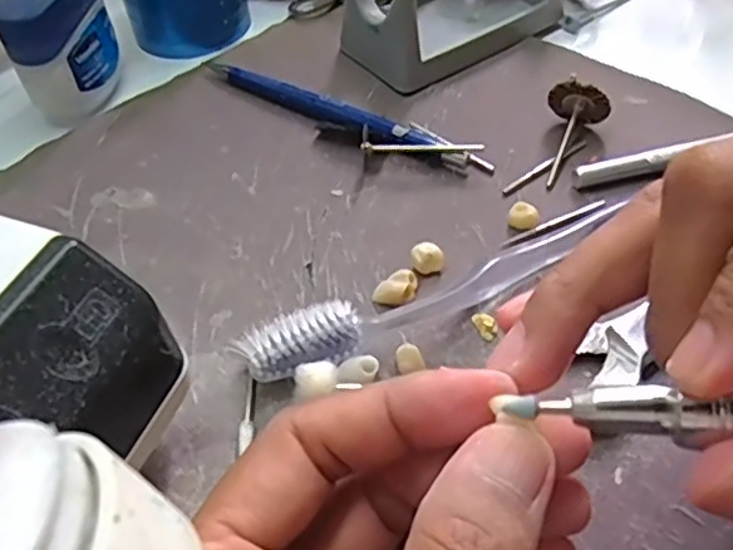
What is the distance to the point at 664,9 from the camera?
369mm

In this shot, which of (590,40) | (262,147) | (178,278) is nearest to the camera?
(178,278)

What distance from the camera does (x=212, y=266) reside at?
0.838 feet

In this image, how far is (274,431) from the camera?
14.4 centimetres

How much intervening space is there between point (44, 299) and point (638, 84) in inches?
9.93

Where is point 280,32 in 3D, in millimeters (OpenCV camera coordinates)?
(-43, -121, 361)

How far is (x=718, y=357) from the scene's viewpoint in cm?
11.3

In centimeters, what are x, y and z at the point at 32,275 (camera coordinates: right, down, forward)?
(-7.6, 0.0, 16.4)

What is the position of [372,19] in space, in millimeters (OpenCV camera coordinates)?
(2, -111, 315)

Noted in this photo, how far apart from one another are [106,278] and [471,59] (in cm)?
21.0

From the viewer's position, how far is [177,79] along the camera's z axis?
0.33m

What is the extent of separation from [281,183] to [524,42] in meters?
0.14

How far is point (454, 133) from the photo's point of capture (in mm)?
293

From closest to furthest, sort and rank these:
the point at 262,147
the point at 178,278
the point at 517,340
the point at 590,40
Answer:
the point at 517,340 → the point at 178,278 → the point at 262,147 → the point at 590,40

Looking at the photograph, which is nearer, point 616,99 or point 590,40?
point 616,99

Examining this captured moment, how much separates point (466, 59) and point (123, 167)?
155mm

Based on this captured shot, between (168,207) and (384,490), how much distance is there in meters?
0.17

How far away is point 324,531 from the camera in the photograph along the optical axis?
14.8cm

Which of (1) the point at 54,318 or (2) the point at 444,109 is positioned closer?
(1) the point at 54,318

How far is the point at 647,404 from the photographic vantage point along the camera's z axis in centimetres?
12.4

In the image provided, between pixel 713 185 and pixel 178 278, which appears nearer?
pixel 713 185

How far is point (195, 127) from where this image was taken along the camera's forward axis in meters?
0.31

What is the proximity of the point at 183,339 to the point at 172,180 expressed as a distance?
0.267 feet
